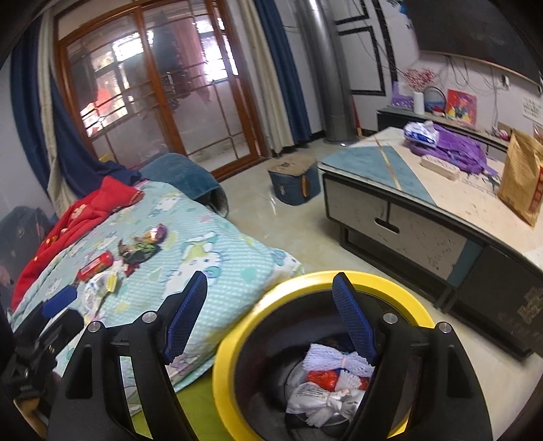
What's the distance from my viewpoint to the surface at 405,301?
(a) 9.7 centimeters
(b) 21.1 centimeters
b
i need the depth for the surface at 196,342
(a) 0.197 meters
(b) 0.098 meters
a
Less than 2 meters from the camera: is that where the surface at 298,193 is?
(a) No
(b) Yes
b
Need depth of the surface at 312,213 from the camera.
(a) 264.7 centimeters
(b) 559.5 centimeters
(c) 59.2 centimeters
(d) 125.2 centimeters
d
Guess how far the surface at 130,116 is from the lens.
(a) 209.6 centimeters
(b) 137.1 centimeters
b
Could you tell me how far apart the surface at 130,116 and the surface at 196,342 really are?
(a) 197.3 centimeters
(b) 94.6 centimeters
a
